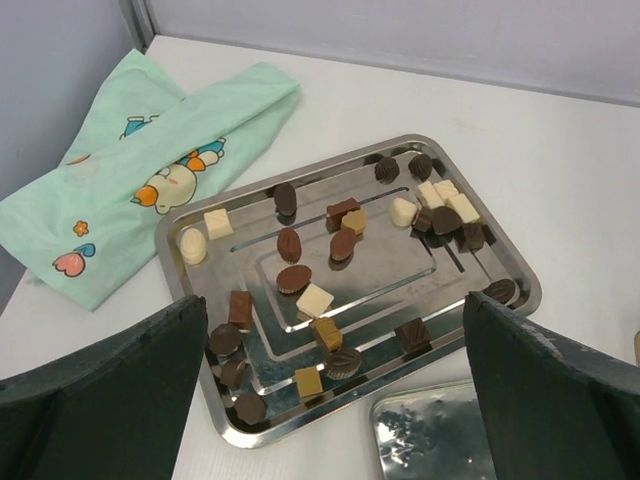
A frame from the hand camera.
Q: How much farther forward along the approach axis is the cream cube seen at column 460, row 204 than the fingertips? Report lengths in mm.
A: 269 mm or so.
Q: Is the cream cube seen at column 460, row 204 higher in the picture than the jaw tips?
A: Yep.
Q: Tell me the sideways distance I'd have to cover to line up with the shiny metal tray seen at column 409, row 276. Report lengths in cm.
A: 8 cm right to line up with the shiny metal tray seen at column 409, row 276.
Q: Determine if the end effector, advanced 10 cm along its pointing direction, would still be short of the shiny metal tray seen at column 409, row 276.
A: Yep
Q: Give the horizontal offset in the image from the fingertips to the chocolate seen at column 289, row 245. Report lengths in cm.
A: Approximately 5 cm left.
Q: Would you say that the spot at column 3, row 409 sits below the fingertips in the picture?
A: Yep.
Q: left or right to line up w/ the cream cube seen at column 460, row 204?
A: I'm going with right.
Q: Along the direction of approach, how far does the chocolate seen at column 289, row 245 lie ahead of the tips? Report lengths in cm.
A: Around 21 cm to go.
